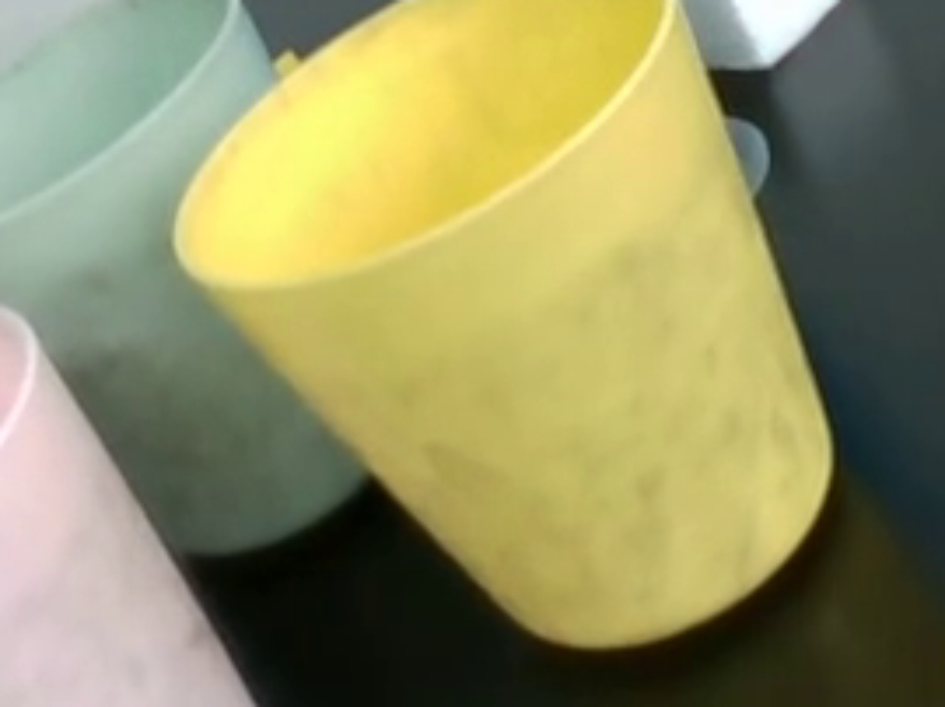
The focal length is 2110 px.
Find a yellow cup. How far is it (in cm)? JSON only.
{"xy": [530, 330], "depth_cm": 26.9}
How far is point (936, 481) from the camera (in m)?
0.304
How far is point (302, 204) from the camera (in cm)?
32.6
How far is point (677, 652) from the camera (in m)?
0.302
